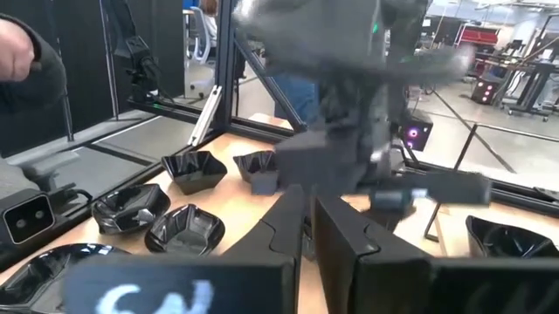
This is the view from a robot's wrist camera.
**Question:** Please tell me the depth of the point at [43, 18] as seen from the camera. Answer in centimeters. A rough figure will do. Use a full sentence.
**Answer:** Measured from the camera, the point at [43, 18] is 187 cm away.

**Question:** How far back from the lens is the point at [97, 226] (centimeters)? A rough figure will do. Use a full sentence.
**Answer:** Measured from the camera, the point at [97, 226] is 35 cm away.

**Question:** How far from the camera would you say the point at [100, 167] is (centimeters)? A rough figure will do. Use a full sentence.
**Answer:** The camera is separated from the point at [100, 167] by 197 cm.

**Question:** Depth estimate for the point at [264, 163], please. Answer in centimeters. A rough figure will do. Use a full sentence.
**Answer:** The camera's distance to the point at [264, 163] comes out to 52 cm.

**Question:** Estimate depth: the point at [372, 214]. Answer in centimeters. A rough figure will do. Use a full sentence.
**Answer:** The point at [372, 214] has a depth from the camera of 21 cm.

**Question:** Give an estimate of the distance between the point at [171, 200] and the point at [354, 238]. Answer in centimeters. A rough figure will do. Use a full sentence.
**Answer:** In the real scene, the point at [171, 200] and the point at [354, 238] are separated by 40 cm, point to point.

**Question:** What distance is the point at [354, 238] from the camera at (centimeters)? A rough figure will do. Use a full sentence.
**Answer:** The point at [354, 238] appears at a camera distance of 7 cm.

